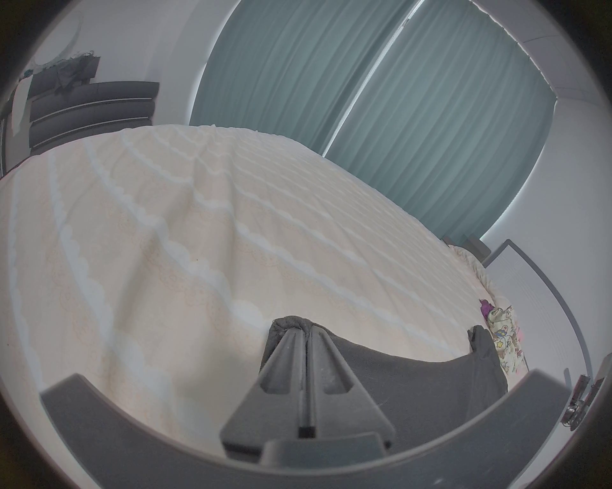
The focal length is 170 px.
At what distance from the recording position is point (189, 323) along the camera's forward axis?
8.7 centimetres

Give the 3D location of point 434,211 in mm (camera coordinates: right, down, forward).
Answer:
(1209, -314, 1299)

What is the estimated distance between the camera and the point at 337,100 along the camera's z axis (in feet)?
3.446

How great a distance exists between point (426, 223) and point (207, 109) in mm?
2511

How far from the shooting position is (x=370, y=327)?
0.519ft

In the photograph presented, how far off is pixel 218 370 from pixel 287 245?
0.142 meters

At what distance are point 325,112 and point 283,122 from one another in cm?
37.6

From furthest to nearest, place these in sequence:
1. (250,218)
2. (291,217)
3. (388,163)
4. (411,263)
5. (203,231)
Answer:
(388,163) > (411,263) > (291,217) > (250,218) > (203,231)

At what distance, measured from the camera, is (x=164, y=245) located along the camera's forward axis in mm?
114

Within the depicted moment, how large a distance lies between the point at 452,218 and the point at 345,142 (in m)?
1.249

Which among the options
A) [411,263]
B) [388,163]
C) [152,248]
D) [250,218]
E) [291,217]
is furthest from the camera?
[388,163]

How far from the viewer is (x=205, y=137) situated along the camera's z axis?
1.148 feet

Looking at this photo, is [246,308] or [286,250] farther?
[286,250]

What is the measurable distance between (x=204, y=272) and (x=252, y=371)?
0.079 meters

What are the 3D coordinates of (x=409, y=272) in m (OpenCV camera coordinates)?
(0.216, 0.058, 0.309)

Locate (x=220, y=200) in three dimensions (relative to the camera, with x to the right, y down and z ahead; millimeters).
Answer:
(-105, -54, 186)

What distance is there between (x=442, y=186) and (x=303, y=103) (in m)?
1.401

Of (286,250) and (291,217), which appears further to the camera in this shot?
(291,217)

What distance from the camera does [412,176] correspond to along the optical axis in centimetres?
120.4

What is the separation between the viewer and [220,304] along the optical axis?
10.7 centimetres

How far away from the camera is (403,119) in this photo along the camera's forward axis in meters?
0.989

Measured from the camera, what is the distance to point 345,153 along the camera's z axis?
126.8 cm

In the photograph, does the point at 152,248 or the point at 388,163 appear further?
the point at 388,163
